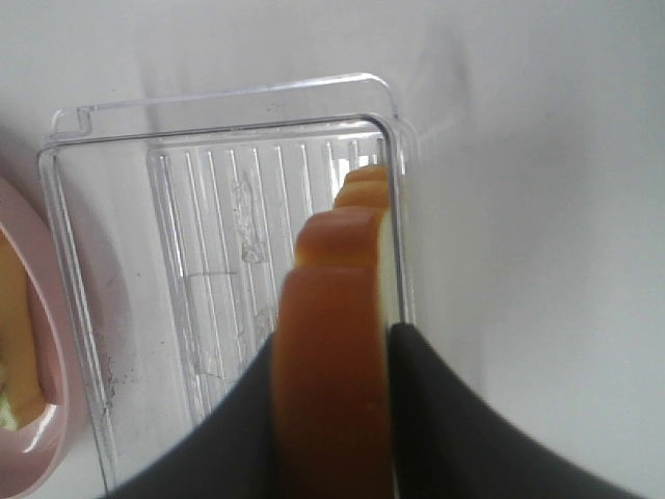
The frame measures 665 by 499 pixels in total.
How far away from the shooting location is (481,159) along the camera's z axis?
186mm

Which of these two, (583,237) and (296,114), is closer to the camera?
(583,237)

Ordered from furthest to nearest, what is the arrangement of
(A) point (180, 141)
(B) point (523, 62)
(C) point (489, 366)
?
(A) point (180, 141)
(C) point (489, 366)
(B) point (523, 62)

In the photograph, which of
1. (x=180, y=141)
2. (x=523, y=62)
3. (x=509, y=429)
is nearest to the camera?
(x=509, y=429)

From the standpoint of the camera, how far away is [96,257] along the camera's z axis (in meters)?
0.259

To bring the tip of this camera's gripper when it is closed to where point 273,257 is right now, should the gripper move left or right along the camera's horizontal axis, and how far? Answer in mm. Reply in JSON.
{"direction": "left", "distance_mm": 26}

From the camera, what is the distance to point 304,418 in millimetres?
81

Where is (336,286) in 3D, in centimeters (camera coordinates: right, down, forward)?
(0.1, 1.0, 9.0)

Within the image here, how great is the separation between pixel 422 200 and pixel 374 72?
0.166 ft

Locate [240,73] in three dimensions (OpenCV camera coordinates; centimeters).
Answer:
(-3.7, -6.3, 21.0)

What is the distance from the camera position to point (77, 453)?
0.975 ft

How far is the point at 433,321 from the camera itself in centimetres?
20.8

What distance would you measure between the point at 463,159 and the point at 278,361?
126mm

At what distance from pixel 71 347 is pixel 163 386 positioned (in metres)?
0.048

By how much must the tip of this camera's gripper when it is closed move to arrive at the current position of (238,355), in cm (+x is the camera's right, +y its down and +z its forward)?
(-4.4, 2.6, 12.3)

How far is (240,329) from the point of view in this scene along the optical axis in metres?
0.239

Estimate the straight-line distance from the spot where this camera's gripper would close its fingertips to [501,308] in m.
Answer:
0.100

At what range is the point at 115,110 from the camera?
0.234 m

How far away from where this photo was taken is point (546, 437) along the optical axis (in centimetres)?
20.3

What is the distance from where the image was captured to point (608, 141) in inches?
6.77

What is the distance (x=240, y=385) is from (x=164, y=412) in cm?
20.0

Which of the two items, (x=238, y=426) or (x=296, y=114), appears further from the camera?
(x=296, y=114)

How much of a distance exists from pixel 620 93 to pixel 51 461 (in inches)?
12.27

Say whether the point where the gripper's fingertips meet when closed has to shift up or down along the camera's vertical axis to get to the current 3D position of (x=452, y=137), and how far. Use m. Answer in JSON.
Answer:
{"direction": "up", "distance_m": 0.065}

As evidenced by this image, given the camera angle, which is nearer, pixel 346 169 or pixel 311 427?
pixel 311 427

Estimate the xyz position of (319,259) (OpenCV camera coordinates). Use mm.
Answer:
(-2, 5, 99)

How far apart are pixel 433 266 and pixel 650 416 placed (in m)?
0.093
